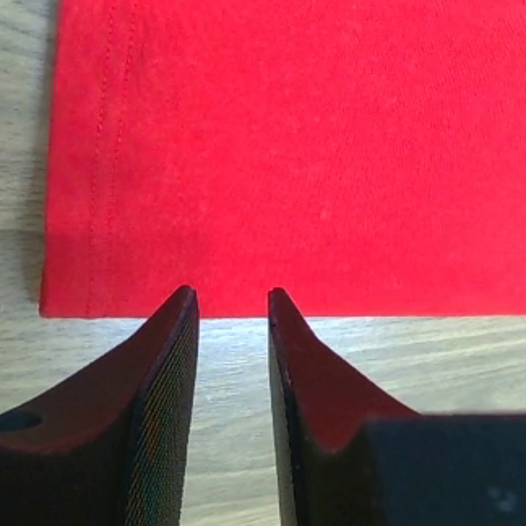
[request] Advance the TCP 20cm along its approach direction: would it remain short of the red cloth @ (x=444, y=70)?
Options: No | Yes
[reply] No
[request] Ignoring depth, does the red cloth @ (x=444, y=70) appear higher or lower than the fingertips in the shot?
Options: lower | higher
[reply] higher
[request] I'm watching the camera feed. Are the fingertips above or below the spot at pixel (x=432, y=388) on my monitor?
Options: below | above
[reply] above
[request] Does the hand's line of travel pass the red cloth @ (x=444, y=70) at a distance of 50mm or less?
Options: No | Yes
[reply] No
